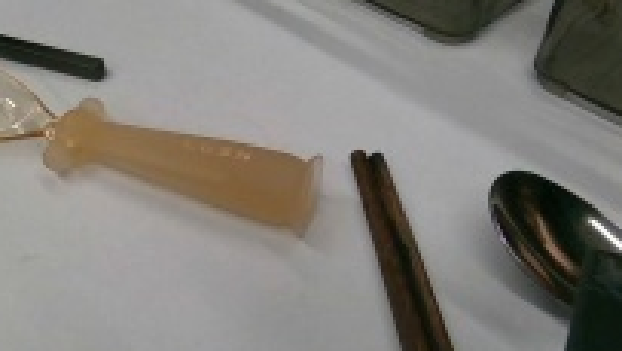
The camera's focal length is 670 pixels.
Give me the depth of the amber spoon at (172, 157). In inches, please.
7.1 inches
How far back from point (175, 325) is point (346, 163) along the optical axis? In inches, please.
1.6 inches
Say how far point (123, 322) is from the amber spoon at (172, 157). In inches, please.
1.9 inches
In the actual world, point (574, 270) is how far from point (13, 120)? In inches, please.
6.4 inches
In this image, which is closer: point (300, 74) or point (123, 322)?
Point (123, 322)
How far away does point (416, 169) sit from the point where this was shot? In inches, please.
7.6 inches
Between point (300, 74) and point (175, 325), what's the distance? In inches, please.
4.0 inches
